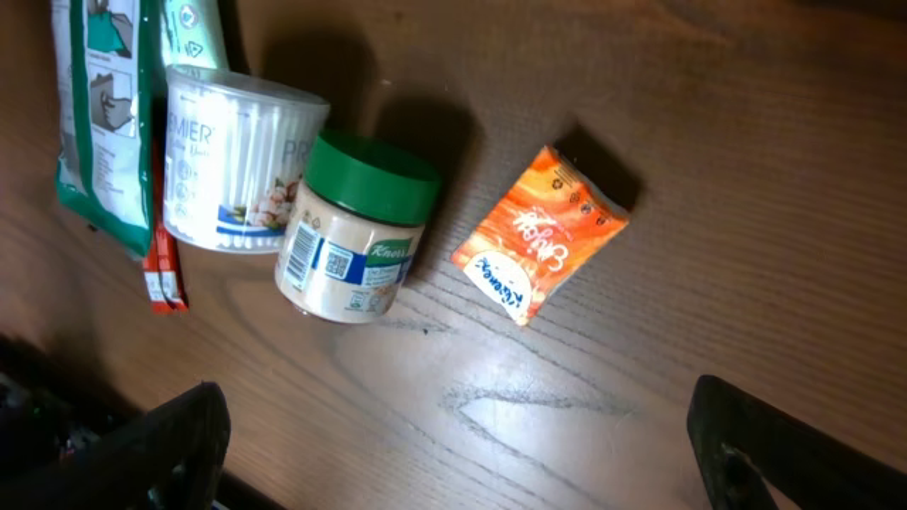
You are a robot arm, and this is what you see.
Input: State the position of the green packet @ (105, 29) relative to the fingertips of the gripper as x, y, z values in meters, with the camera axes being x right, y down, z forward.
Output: (-0.210, -0.172, 0.183)
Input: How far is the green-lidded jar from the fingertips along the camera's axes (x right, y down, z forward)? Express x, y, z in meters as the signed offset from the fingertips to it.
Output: (-0.037, -0.061, 0.109)
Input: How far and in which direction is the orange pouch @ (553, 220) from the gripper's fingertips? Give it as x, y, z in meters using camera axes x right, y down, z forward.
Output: (0.047, -0.050, 0.111)
